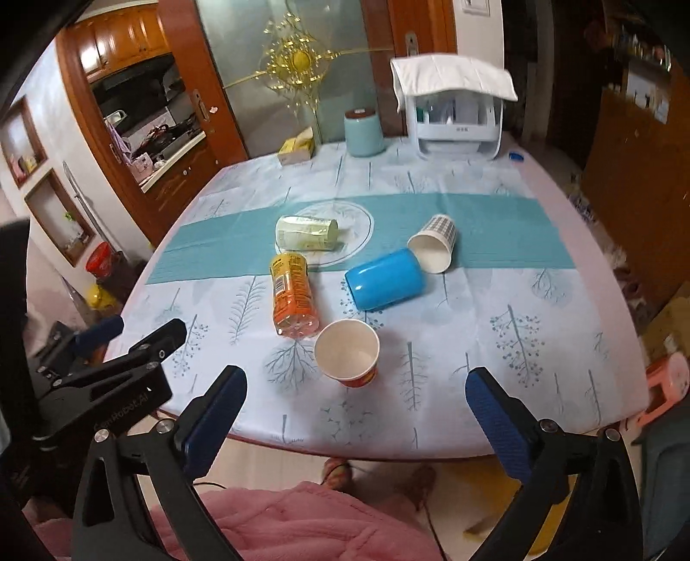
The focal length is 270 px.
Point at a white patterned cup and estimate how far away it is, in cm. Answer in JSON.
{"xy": [432, 244], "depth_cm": 40.4}
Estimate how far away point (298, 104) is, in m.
0.762
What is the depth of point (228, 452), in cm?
99.0
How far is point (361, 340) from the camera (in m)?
0.327
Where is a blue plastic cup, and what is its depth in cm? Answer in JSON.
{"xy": [393, 277], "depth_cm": 37.1}
